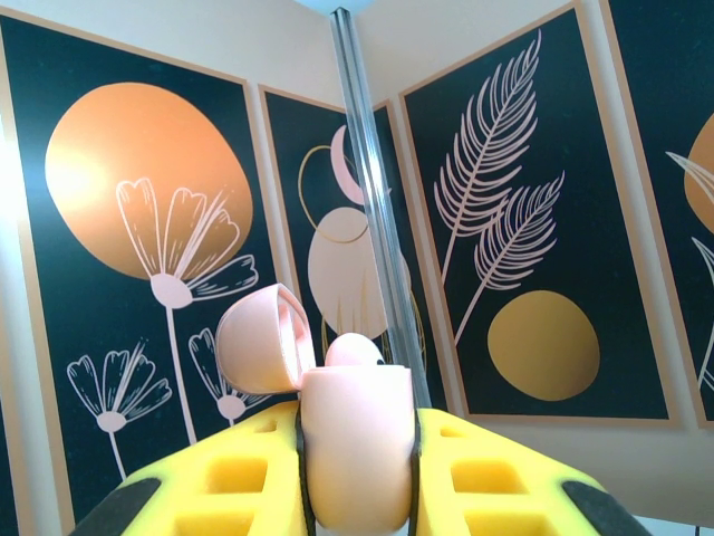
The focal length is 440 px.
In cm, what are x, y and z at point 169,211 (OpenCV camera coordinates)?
(-23.9, -7.6, 56.5)

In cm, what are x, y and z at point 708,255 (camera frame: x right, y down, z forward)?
(46.4, -2.0, 57.2)

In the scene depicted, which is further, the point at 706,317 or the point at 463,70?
the point at 463,70

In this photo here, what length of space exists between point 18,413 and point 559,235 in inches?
28.39

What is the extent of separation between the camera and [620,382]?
648 mm

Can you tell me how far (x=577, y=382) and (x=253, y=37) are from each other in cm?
77.1

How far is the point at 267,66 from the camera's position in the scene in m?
0.748

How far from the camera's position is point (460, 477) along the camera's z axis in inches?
2.76

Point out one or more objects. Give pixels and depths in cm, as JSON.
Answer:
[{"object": "lid-open pink charging case", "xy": [355, 448], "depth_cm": 7.4}]

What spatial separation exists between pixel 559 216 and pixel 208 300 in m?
0.539

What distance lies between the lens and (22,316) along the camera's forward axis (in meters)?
0.429

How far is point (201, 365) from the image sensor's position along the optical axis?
56.1 centimetres

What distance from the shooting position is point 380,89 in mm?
881

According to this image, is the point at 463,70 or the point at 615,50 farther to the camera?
the point at 463,70

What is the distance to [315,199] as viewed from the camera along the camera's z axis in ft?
2.552

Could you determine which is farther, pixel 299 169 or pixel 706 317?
pixel 299 169

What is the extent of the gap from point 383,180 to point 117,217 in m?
0.507

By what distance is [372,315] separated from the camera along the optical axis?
840 millimetres
